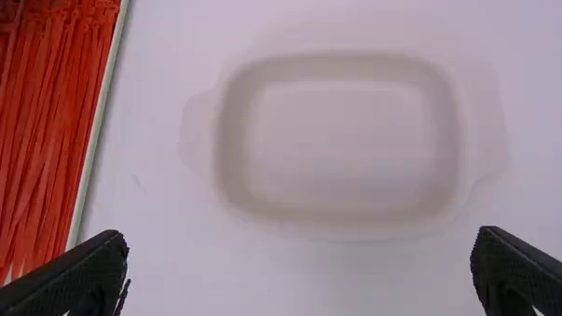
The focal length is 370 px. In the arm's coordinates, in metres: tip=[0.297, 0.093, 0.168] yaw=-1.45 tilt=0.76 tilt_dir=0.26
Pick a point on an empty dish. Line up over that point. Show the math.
Empty dish: at (340, 140)
Where the gripper would land: (336, 234)
Gap right in the picture ≈ 0.005 m
Gap up in the picture ≈ 0.075 m
Picture right, in the arm's axes = (cos(yaw), sin(yaw)) = (cos(-1.45), sin(-1.45)) = (0.121, -0.993)
Picture up, in the arm's axes = (-sin(yaw), cos(yaw)) = (0.993, 0.121)
Move = gap right · picture right + gap up · picture up = 0.005 · (0.121, -0.993) + 0.075 · (0.993, 0.121) = (0.075, 0.004) m
New position = tip + move = (0.297, 0.093) + (0.075, 0.004) = (0.372, 0.097) m
Distance to move = √(0.075² + 0.004²) = 0.075 m
Lined up already (within 0.02 m)? 0.075 ≥ 0.02, so no
